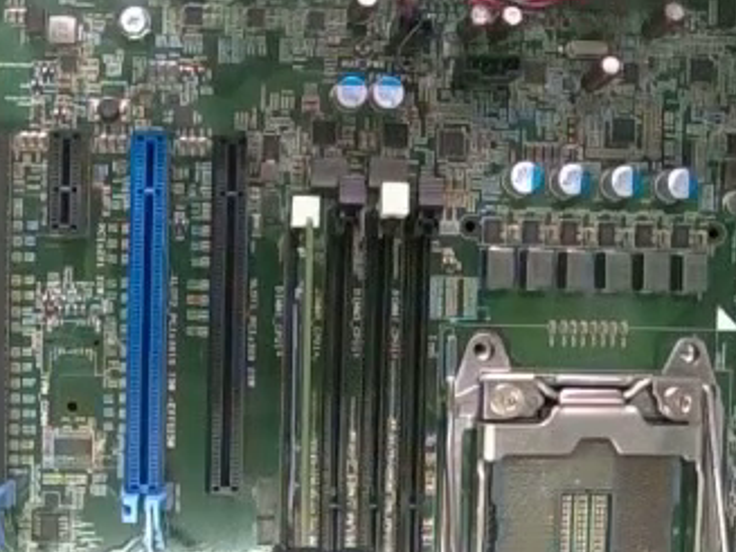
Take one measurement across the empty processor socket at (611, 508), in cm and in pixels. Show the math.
Real size ≈ 7.8 cm
Endpoints: (441, 503), (726, 512)
Apparent size = √((726 − 441)² + (512 − 503)²) = 285 px
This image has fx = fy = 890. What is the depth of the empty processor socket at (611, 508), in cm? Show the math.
Distance from the camera = focal length × real size ÷ apparent size = 890 × 7.8 ÷ 285 = 24.4 cm
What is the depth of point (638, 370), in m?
0.237
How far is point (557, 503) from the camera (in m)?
0.235
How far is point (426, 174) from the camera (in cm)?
23.3
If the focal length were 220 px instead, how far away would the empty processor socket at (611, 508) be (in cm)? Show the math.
Distance from the camera = focal length × real size ÷ apparent size = 220 × 7.8 ÷ 285 = 6.0 cm
